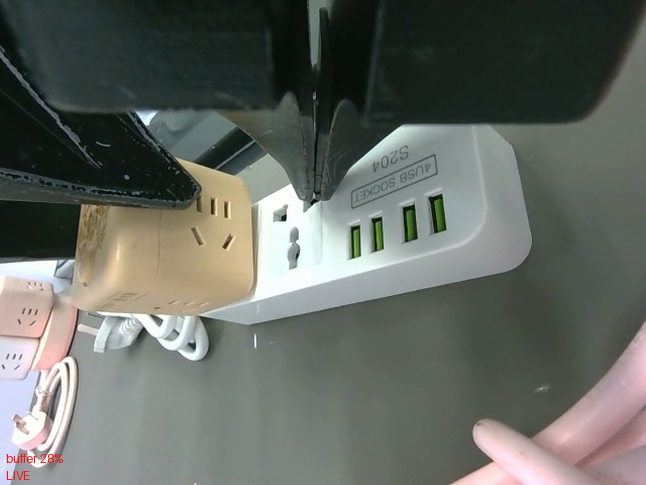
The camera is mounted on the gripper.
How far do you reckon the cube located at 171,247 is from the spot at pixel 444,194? Around 9.7 centimetres.
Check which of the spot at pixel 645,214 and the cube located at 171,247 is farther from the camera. The cube located at 171,247.
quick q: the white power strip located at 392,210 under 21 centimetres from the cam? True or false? True.
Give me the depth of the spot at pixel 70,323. Around 49.3 centimetres.
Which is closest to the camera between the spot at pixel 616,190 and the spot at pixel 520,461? The spot at pixel 520,461.
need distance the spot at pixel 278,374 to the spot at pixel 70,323 Around 42.2 centimetres.
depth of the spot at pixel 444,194 Around 11.3 centimetres.
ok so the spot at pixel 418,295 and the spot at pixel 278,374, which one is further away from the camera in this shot The spot at pixel 278,374.
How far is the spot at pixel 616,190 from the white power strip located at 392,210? Around 6.2 centimetres.
